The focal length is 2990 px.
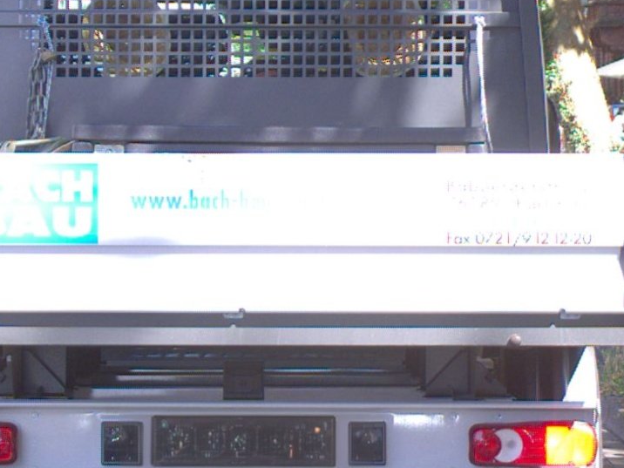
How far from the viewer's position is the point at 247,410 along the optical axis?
8.76 m

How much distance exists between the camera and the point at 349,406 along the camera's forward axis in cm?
889

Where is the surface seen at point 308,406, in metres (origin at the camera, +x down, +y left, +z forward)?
(0.51, 0.01, 8.88)

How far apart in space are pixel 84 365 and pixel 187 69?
1.85 metres

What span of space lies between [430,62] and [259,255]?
8.48 feet

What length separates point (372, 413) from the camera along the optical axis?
29.0ft

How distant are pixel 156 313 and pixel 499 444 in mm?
1042

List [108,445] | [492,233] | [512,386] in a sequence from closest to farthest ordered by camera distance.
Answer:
[492,233], [108,445], [512,386]

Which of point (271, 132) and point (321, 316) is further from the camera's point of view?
point (271, 132)

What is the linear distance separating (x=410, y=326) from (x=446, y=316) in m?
0.10

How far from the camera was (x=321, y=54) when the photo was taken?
10032 millimetres

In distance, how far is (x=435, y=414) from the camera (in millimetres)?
8857

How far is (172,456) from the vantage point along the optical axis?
8049 millimetres

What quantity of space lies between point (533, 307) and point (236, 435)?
959 mm

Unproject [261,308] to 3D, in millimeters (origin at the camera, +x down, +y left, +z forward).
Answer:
(188, 130, 7605)

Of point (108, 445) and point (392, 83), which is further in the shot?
point (392, 83)

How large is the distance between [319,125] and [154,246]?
246cm

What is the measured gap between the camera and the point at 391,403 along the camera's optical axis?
8.86m

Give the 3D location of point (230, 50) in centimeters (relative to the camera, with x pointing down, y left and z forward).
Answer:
(-61, 27, 997)

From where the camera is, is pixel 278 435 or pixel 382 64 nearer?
pixel 278 435

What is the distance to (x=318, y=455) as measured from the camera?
805cm

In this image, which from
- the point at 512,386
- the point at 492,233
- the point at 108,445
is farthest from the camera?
the point at 512,386

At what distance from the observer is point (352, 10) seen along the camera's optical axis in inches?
394
